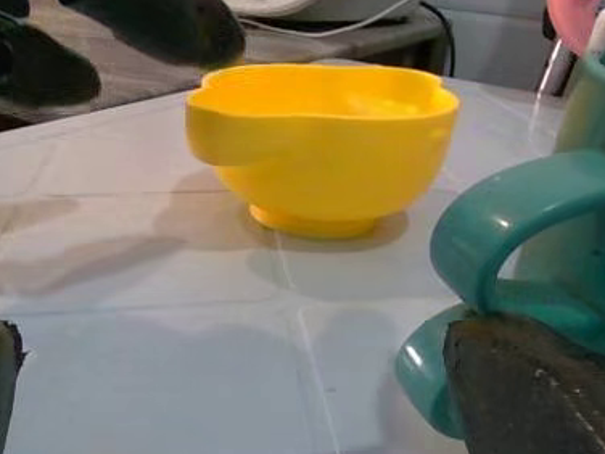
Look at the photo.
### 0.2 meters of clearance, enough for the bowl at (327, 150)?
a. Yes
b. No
a

